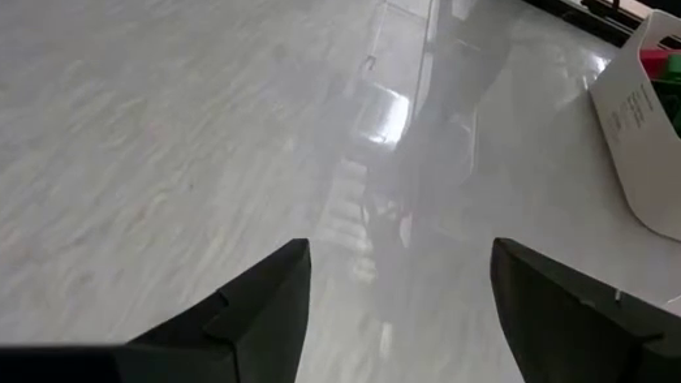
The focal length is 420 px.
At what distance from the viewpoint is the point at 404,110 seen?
31.2cm

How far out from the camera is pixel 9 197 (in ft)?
0.63

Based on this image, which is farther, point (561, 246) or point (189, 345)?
point (561, 246)

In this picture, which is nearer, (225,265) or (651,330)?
(651,330)

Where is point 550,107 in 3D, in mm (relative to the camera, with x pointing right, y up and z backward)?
(192, 77, -379)

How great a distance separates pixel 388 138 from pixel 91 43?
0.631 ft

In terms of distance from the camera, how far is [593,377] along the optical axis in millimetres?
65

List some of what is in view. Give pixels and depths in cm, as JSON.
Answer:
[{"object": "white bin", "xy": [662, 164], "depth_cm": 30.0}]

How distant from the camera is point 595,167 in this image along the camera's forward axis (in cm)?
34.8

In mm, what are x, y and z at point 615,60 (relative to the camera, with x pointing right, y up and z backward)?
(253, 120, -378)

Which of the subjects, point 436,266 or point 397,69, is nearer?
point 436,266

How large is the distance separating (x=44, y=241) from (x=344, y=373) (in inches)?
5.67

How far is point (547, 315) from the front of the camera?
0.08 meters

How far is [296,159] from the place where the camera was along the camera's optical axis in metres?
0.25

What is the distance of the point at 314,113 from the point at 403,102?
2.95 inches

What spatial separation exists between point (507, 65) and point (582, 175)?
129 mm

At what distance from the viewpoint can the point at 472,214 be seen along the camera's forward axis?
0.27 m

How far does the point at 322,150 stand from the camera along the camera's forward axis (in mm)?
265
